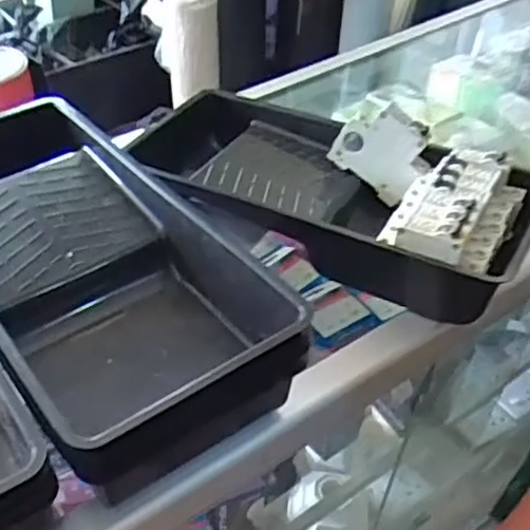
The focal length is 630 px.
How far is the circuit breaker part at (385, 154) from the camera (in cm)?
53.1
